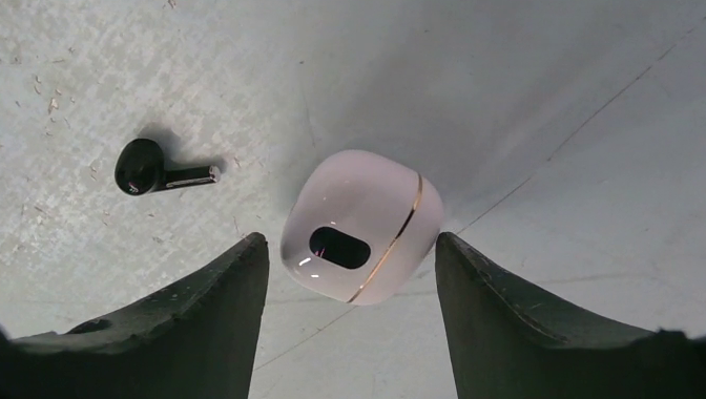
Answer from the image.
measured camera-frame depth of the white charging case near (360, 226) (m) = 0.130
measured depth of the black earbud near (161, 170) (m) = 0.146
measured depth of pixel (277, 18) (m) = 0.124
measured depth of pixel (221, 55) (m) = 0.130
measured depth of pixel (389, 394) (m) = 0.219
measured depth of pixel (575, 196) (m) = 0.153
